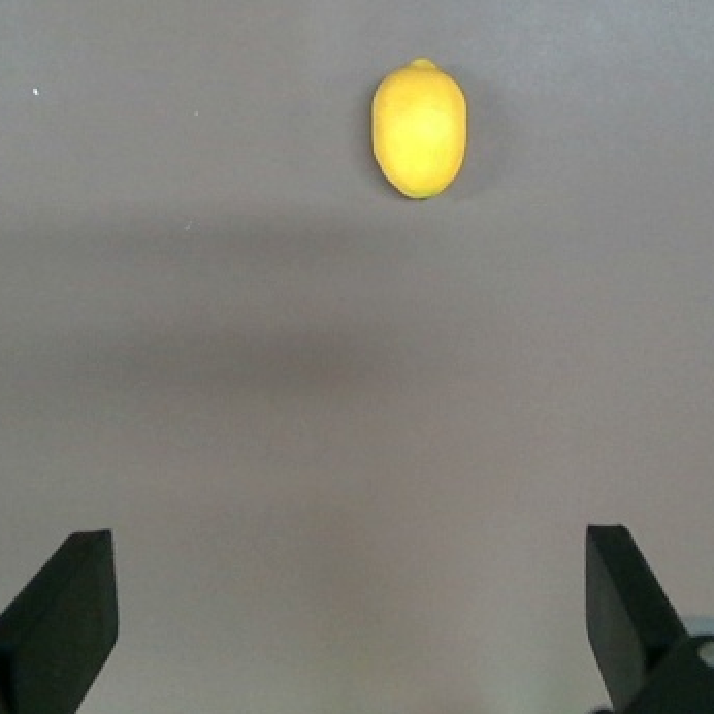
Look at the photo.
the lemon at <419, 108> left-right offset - 2.5 centimetres right.
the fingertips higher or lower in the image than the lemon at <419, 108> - Lower.
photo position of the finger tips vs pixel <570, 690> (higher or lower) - Higher.
